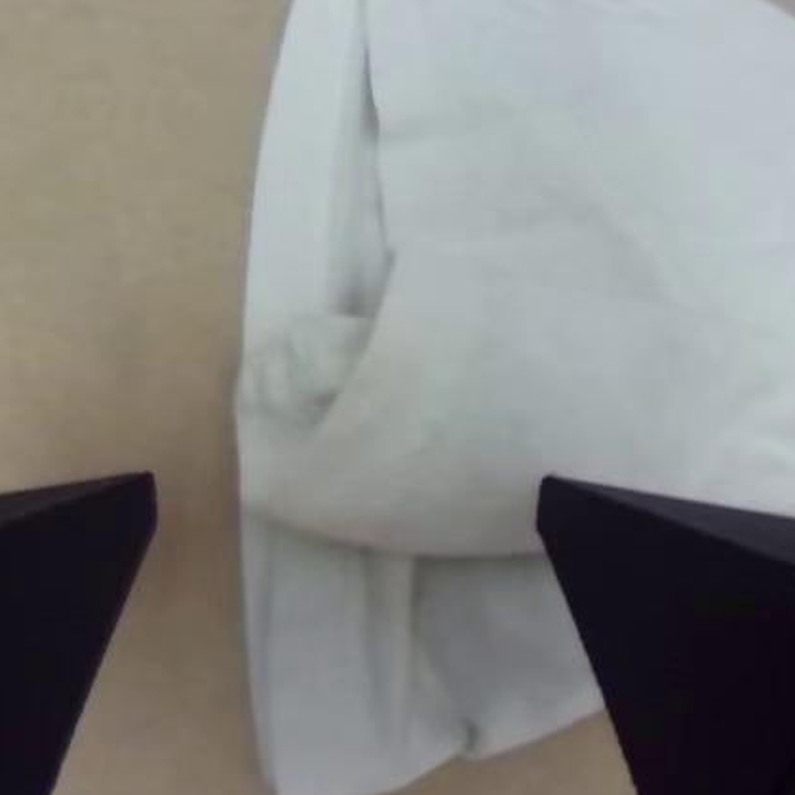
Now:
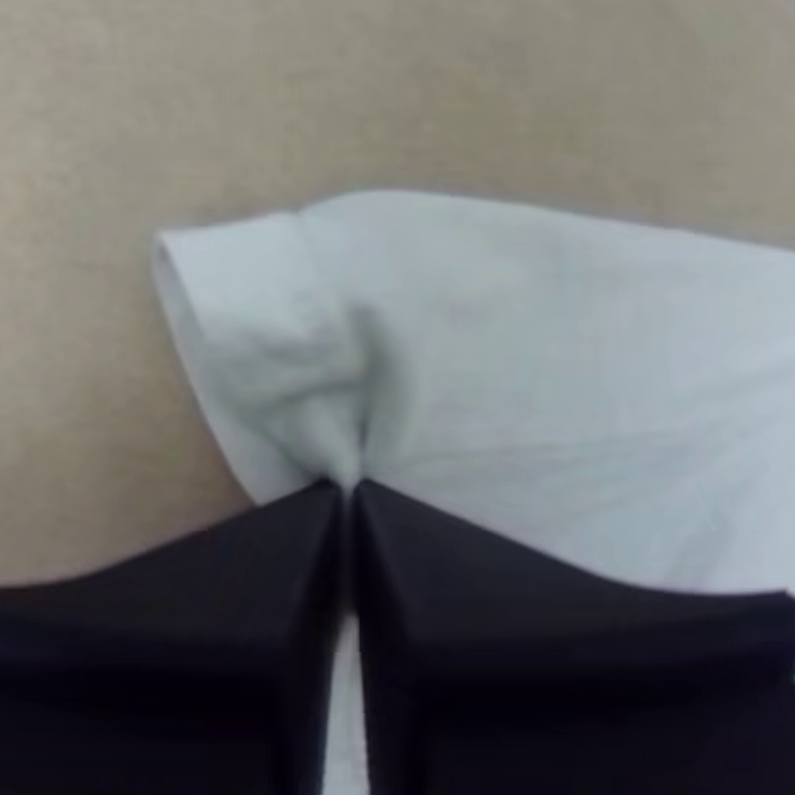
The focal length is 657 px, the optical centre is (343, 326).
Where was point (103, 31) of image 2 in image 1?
[206, 98]
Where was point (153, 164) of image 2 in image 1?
[263, 192]
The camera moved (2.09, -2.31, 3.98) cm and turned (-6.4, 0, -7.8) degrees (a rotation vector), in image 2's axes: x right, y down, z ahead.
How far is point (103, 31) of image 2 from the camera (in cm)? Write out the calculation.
In image 1: (206, 98)
Lens distortion: too large to triangulate
Estimated depth ≈ 11.3 cm
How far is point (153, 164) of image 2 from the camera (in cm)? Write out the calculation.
In image 1: (263, 192)
Lens distortion: too large to triangulate
Estimated depth ≈ 11.4 cm
